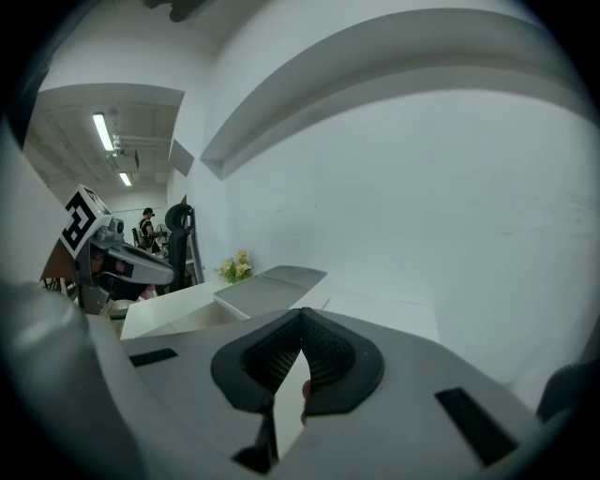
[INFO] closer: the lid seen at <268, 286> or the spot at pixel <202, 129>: the lid seen at <268, 286>
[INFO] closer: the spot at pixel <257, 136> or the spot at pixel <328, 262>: the spot at pixel <328, 262>
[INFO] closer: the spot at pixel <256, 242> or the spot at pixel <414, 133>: the spot at pixel <414, 133>
